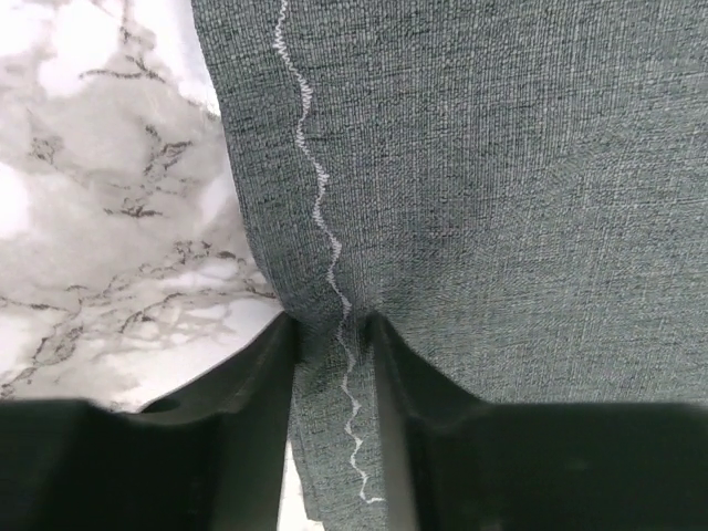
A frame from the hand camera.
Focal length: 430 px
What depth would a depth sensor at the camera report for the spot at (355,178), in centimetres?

roughly 12.4 cm

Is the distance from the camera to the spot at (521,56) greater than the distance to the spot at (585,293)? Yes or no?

no

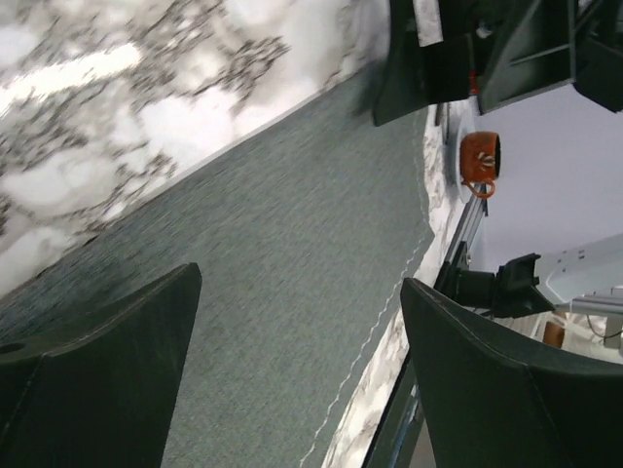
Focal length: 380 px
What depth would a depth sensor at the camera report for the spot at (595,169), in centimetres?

roughly 72.0 cm

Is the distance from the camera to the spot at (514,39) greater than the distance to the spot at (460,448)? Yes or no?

yes

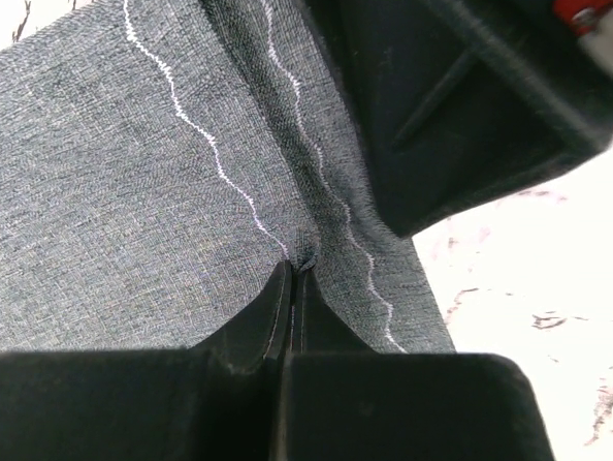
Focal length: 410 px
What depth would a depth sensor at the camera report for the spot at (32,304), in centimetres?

roughly 17.7 cm

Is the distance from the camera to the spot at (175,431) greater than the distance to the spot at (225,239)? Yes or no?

no

